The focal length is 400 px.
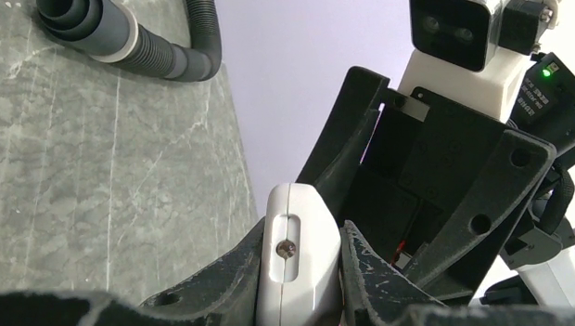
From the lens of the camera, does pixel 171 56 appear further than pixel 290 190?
Yes

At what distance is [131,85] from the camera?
46.5 cm

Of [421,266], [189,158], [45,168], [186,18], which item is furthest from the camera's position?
[186,18]

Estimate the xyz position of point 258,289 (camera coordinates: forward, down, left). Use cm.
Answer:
(9.9, 3.1, 0.7)

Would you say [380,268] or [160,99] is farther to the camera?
[160,99]

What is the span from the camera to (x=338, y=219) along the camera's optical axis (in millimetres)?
227

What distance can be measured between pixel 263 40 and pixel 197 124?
338 millimetres

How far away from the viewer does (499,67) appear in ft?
0.590

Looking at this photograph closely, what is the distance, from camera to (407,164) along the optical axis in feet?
0.669

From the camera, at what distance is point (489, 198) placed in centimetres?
16.0

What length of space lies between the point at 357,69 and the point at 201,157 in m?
0.436

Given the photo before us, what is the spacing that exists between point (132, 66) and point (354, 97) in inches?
11.99

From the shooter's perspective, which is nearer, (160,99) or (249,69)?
(160,99)

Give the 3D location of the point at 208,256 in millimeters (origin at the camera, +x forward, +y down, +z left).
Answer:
(547, 126, 105)

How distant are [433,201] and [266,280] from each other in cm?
12.8

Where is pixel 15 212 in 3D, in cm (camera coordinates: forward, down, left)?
(28.0, 3.3, 17.9)

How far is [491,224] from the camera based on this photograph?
157 mm

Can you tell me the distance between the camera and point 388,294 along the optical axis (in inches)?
3.29

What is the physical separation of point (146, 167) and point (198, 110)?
210 millimetres

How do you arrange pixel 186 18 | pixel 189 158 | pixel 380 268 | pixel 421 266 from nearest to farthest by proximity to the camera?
pixel 380 268 < pixel 421 266 < pixel 189 158 < pixel 186 18

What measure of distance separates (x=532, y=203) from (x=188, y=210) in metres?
0.397

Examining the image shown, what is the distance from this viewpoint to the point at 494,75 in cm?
18.0

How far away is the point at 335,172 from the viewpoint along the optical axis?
19.4cm
